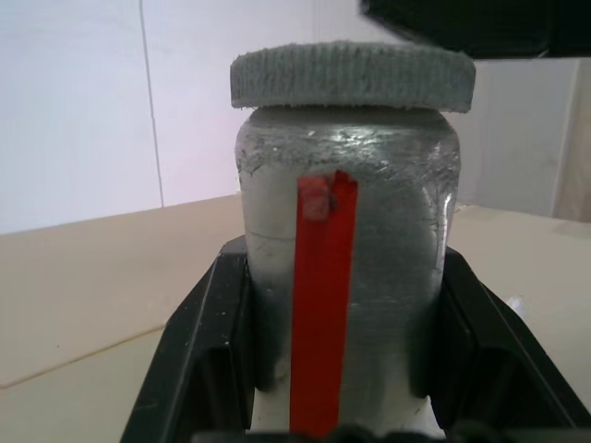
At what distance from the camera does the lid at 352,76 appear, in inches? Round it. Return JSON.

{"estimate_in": 2}

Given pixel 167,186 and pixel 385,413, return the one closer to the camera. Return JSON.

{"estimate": "pixel 385,413"}

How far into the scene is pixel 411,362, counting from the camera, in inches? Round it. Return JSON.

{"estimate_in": 3}

